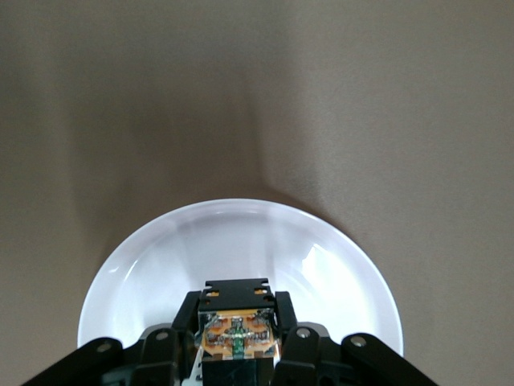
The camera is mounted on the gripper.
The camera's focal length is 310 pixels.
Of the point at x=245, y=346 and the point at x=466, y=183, the point at x=245, y=346 is higher.
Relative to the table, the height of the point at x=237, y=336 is 5.0 centimeters.
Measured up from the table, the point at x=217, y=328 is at 5.0 centimeters.
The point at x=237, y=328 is 5.0 centimeters above the table.
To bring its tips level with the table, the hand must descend 2.3 centimeters.
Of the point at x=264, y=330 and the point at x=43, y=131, the point at x=264, y=330 is higher.
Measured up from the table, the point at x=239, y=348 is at 5.1 centimeters.
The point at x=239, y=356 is 5.2 centimeters above the table.
